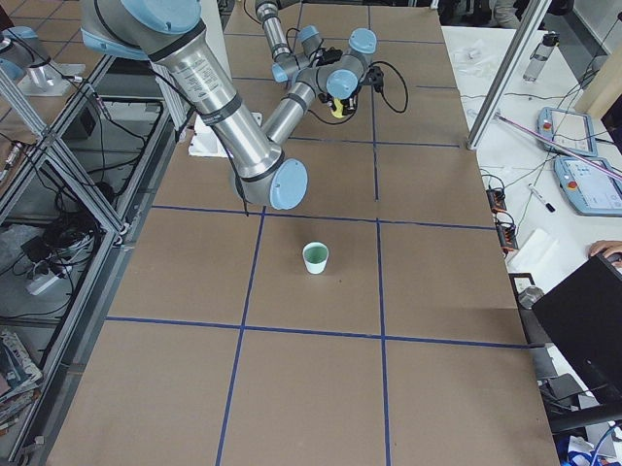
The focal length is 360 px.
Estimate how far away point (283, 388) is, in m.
0.931
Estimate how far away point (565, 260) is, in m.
1.259
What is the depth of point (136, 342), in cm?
100.0
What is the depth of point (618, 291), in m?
0.732
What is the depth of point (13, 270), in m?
1.953
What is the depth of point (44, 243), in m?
1.996
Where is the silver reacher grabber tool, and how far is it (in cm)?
(571, 151), 151.9 cm
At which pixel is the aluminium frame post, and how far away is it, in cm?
(535, 16), 101.6 cm
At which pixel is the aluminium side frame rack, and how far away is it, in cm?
(76, 184), 175.9 cm
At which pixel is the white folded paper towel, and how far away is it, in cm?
(540, 253), 126.4 cm
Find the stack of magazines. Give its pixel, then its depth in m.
(20, 379), 1.514 m
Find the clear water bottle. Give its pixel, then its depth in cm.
(539, 56), 182.5 cm
